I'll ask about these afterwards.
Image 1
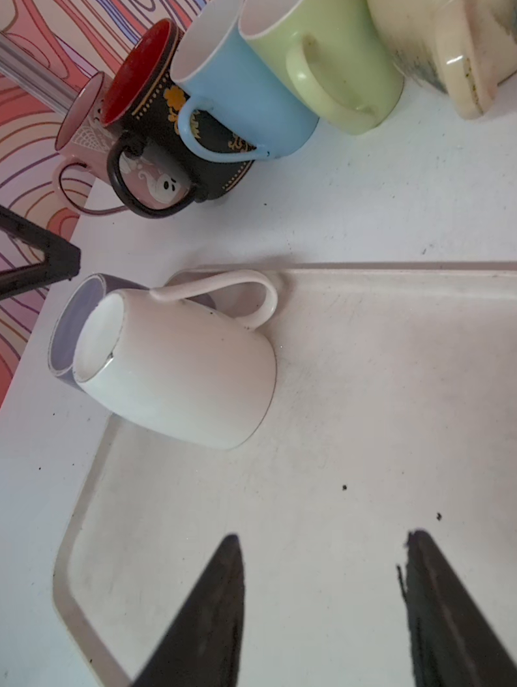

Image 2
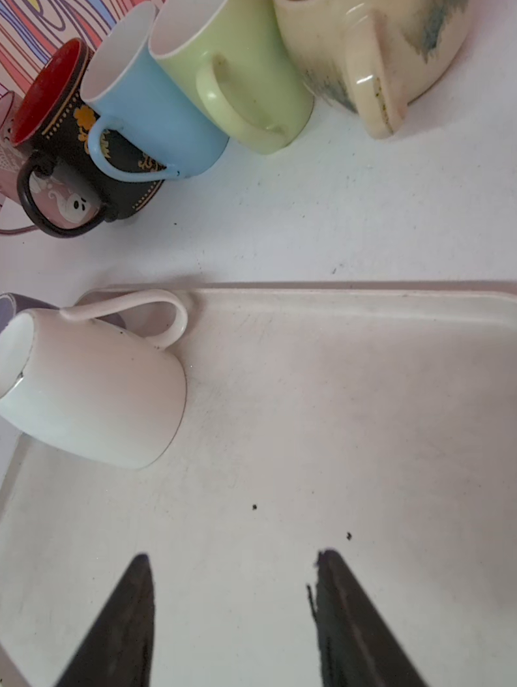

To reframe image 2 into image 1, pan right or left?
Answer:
left
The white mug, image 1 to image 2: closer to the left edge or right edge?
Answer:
left edge
